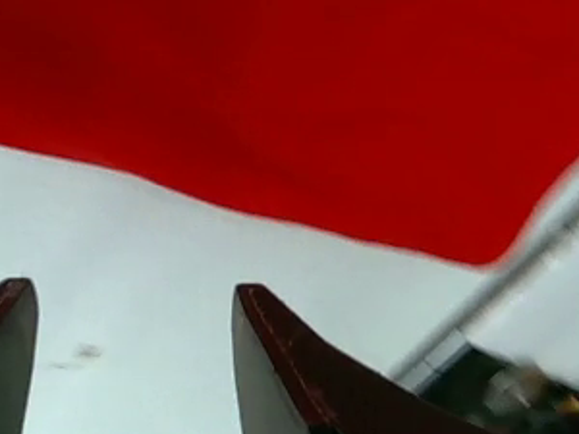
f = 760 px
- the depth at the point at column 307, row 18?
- 21.1 cm, roughly.
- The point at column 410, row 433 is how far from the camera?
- Depth: 7.9 cm.
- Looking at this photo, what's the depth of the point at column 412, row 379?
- 36.6 cm or so.
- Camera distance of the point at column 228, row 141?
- Roughly 22.7 cm.
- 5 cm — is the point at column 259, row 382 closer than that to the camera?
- no
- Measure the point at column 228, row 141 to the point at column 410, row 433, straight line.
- Roughly 15.7 cm in a straight line.
